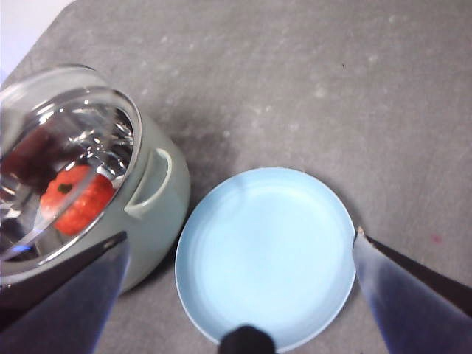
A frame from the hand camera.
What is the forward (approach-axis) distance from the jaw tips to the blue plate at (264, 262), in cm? Approx. 19.6 cm.
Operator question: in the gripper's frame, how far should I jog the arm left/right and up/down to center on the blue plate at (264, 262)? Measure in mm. Right 26 mm; down 152 mm.
